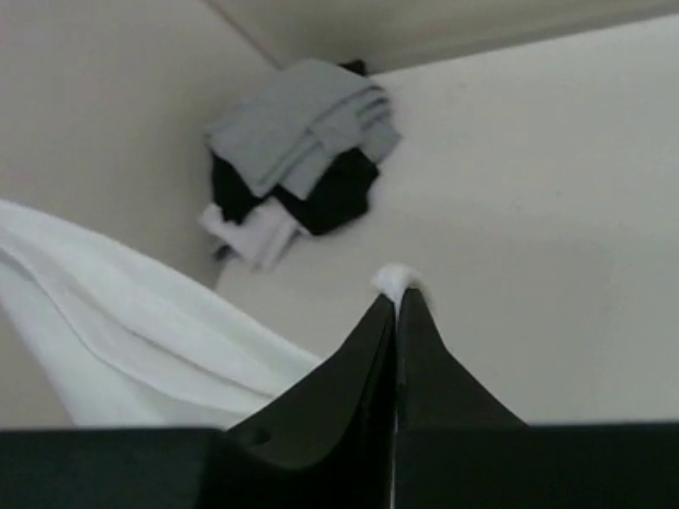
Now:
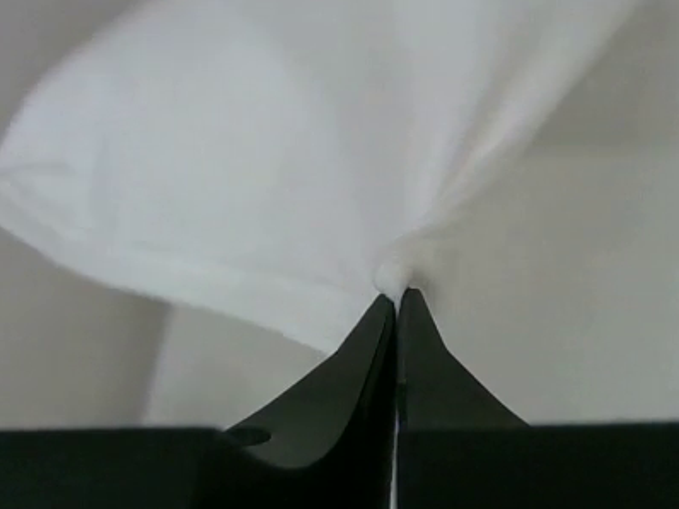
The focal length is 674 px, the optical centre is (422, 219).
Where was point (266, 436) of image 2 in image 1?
on the gripper
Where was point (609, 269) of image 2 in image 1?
[617, 266]
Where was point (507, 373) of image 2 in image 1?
[527, 346]
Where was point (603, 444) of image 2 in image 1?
on the gripper
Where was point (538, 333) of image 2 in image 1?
[555, 315]
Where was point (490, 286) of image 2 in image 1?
[515, 280]
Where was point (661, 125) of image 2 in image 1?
[662, 165]
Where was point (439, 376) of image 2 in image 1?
on the gripper
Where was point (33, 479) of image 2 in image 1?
on the gripper
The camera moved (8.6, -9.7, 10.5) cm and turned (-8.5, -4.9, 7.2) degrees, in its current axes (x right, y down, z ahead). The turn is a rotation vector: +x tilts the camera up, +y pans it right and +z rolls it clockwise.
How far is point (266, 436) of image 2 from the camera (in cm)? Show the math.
Match in image 1: it moves with the camera, so can't triangulate
Estimated depth ~ 7.4 cm
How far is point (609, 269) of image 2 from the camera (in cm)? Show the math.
Match in image 1: (617, 266)
Lens distortion: small
Corrected for the turn = (617, 266) rotated by (8.5, 4.9, -7.2) degrees = (680, 137)
Parallax in y = 137 - 269 = -132 px
Pixels from centre = 137 - 219 = -82 px
Depth = (focal length * move down - pixels from centre * move ahead) / parallax = (674 * (-9.7) - (-82) * 10.5) / (-132) = (-6537.8 - (-861)) / (-132) = -5676.8 / (-132) = 43.0 cm
